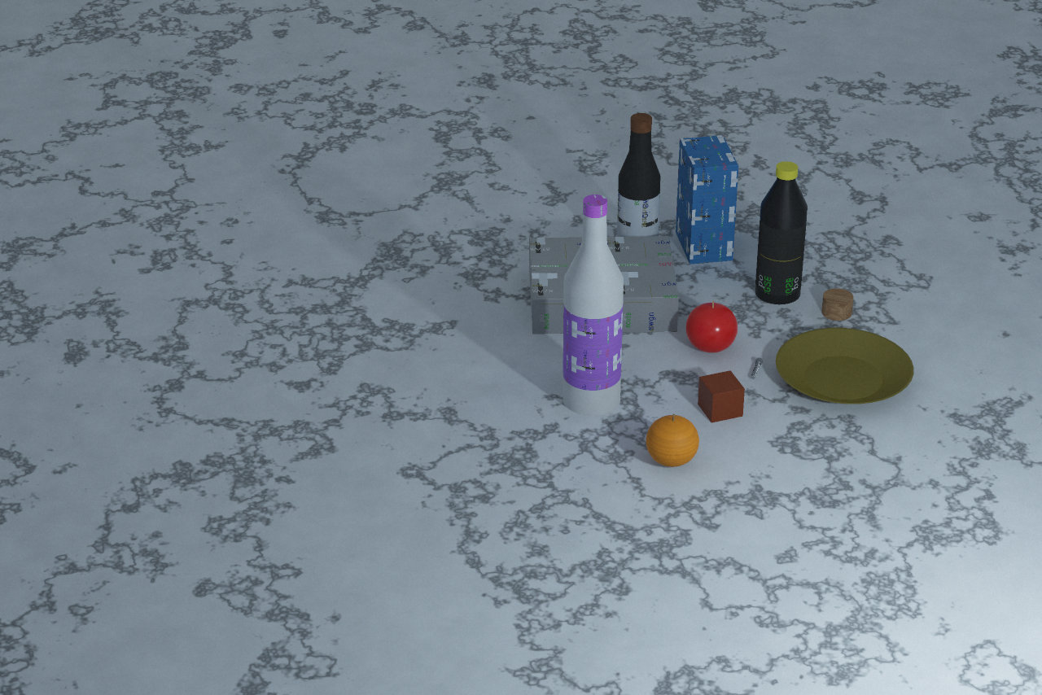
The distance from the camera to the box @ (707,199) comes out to three hundred five centimetres.
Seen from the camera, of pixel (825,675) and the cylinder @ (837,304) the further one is the cylinder @ (837,304).
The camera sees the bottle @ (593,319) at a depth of two hundred seventy centimetres.
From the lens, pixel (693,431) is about two hundred sixty-seven centimetres away.
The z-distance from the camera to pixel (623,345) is two hundred ninety-three centimetres.
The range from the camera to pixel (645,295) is two hundred ninety-two centimetres.
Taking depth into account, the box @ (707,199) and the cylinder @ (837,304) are twenty-five centimetres apart.
